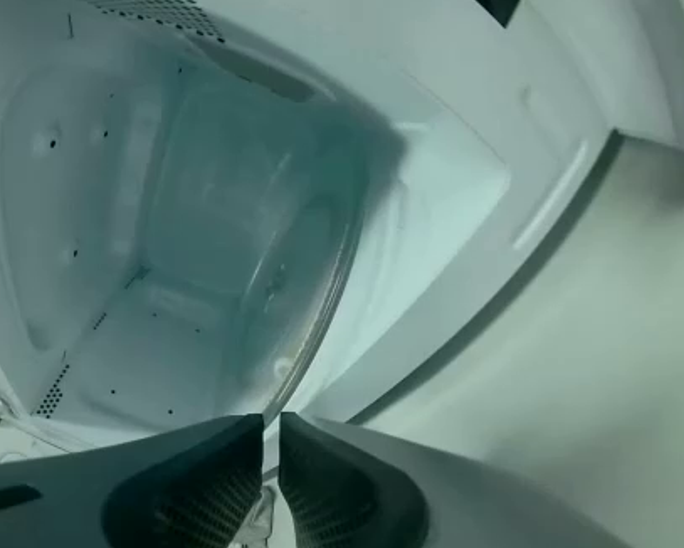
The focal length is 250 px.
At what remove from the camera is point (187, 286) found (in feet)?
1.101

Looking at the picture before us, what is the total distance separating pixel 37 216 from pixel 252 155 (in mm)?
238

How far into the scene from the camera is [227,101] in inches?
9.47

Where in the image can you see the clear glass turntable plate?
[313,323]

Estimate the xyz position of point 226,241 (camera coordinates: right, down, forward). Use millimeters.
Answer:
(-160, -48, 330)

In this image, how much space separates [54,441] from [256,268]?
1.023ft

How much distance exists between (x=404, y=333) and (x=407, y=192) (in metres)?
0.057

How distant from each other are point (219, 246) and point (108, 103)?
22.7 centimetres

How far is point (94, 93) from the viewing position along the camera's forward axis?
11.4cm

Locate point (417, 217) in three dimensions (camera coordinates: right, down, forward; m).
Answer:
(0.028, -0.021, 0.096)

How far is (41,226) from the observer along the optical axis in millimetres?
105

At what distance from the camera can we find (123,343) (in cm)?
21.7

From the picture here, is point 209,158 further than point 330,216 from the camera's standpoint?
Yes

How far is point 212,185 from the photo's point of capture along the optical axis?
293 mm

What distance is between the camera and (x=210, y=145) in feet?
0.883

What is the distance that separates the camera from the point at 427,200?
94 mm

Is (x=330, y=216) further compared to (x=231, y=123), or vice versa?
(x=231, y=123)

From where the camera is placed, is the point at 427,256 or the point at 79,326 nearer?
the point at 427,256
